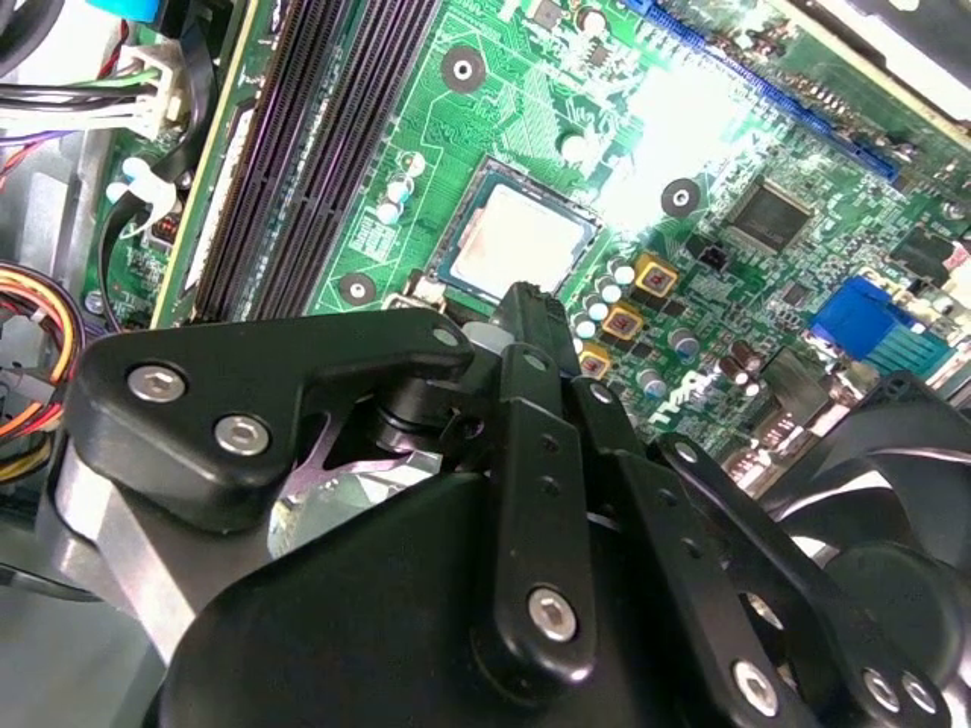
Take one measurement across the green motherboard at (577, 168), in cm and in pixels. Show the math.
Physical size ~ 15.8 cm
Endpoints: (397, 104), (858, 270)
Size in pixels = sqrt((858 - 397)**2 + (270 - 104)**2) = 490 px
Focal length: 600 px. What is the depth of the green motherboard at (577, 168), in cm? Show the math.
Distance = focal length * physical size / size in pixels = 600 * 15.8 / 490 = 19.3 cm
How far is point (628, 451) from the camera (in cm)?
11.1
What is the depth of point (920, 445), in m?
0.15
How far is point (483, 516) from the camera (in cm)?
8.1
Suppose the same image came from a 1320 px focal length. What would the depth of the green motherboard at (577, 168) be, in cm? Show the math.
Distance = focal length * physical size / size in pixels = 1320 * 15.8 / 490 = 42.6 cm
